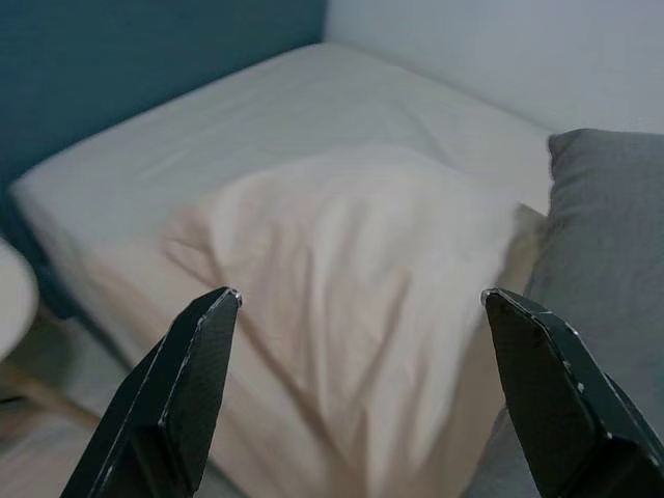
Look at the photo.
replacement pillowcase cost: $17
> For this image, determine the depth of the white pillow @ (343,239). In m, please. No need to be exact.
approx. 0.42m
> Distance of the spot at (278,89) relative to the spot at (241,26) in m? No need to be exact.
approx. 0.14m
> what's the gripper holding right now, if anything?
nothing, the jaws are open
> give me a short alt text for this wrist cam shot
Open black gripper jaws in front of a bed with a pale pillow and a grey cushion.
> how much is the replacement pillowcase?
$17
> Estimate the distance that separates the white pillow @ (343,239) and the spot at (253,338). In m, please. No need to be exact.
approx. 0.15m
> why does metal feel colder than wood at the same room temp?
Metal conducts heat away from your skin faster than wood does.
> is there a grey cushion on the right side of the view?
yes, there is
